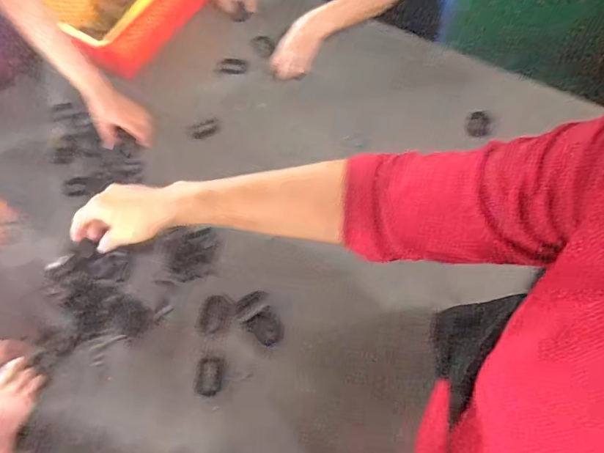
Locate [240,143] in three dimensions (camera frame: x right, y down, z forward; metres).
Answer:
(-0.129, -0.174, 0.927)

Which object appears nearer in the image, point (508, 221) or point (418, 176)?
point (508, 221)

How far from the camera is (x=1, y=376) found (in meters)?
0.646

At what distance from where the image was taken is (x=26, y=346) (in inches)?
29.77

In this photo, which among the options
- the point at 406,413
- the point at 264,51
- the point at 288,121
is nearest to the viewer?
the point at 406,413

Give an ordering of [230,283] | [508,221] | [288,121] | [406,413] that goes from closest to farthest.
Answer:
[508,221]
[406,413]
[230,283]
[288,121]

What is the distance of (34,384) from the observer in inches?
26.34

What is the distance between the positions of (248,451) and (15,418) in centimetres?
33.8

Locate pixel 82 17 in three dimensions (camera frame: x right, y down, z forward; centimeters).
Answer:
(-54.0, -51.5, 109.2)

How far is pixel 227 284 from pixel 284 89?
0.455 meters

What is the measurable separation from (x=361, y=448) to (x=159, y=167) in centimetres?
65.5

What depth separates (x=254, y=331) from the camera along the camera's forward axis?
75.4 cm

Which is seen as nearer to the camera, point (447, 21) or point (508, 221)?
point (508, 221)

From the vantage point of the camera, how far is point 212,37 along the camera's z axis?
100.9 cm

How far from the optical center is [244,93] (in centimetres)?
97.2

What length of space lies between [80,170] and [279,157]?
424 mm

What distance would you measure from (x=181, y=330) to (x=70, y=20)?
0.839 m

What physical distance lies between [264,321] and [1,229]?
0.525m

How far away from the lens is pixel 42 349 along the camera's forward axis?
0.778 meters

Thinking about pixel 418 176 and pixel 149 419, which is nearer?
pixel 418 176

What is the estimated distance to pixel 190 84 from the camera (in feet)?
3.087

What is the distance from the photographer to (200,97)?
92.6cm

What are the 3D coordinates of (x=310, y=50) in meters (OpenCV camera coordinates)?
(0.018, -0.375, 0.949)
